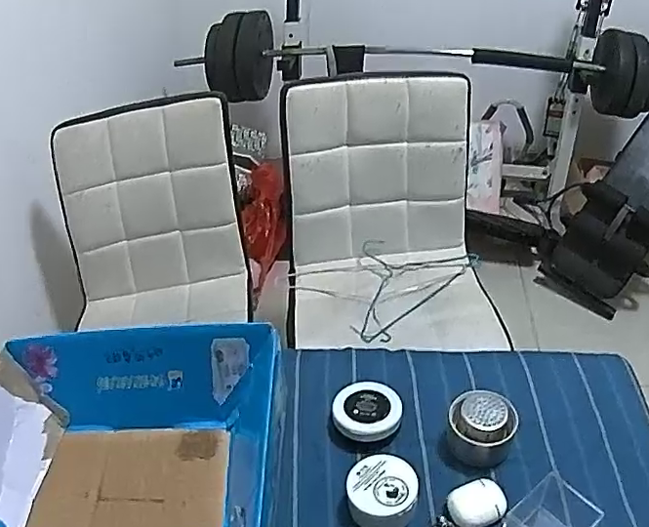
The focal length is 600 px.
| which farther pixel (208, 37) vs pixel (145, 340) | Pixel (208, 37) |
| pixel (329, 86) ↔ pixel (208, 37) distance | 863 millimetres |
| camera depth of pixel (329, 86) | 1166 millimetres |
